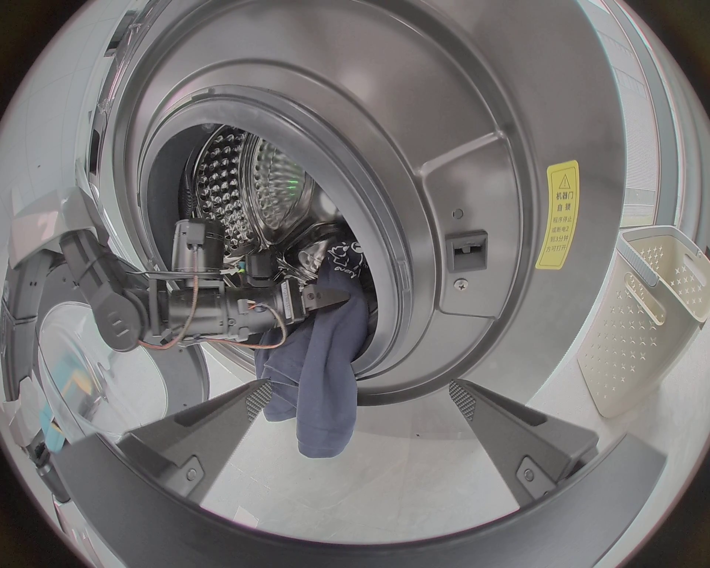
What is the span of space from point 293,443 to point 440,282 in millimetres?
614

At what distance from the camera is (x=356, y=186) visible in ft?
0.28

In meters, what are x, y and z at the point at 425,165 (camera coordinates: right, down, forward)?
(0.031, -0.051, 0.072)

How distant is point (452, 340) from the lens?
5.20 inches

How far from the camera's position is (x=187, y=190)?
0.18 meters

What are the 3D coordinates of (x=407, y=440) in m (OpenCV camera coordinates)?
(0.126, 0.376, 0.372)

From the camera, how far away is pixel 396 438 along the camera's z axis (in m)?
0.38

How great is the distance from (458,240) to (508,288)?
43mm

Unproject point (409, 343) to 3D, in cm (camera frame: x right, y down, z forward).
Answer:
(4.4, 4.8, 14.6)

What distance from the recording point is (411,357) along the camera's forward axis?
0.519 feet

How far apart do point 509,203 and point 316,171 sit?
90mm

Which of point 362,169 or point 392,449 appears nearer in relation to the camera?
point 362,169

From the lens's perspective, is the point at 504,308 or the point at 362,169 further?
the point at 504,308

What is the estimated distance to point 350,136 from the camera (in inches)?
2.83

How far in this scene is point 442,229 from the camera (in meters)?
0.09

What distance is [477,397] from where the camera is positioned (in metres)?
0.07

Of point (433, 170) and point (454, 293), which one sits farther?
point (454, 293)

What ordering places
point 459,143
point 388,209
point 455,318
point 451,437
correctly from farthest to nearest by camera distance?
point 451,437
point 455,318
point 388,209
point 459,143

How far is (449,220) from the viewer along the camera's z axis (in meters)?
0.08

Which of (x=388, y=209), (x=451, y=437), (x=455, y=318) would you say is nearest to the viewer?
(x=388, y=209)

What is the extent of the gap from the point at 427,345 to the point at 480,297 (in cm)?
6.0

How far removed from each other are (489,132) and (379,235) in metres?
0.07
